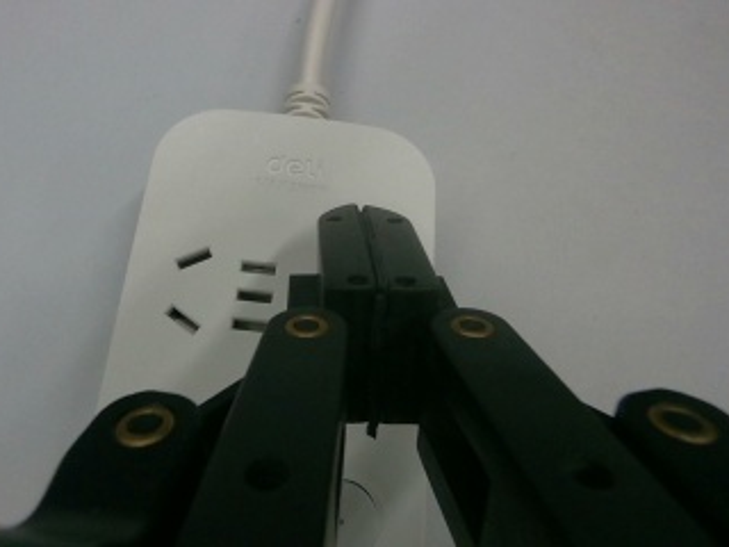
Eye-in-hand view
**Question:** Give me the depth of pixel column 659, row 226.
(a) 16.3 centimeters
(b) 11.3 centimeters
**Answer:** (a)

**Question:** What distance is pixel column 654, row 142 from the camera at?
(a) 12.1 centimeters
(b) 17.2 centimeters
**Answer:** (b)

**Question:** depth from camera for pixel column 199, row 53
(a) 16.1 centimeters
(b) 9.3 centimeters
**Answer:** (a)

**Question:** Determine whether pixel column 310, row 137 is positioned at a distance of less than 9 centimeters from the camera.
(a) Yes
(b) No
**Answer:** (b)

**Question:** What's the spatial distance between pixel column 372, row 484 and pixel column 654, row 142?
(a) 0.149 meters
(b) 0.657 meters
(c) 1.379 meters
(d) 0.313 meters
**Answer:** (a)

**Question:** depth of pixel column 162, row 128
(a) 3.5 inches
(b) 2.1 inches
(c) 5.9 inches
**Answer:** (c)

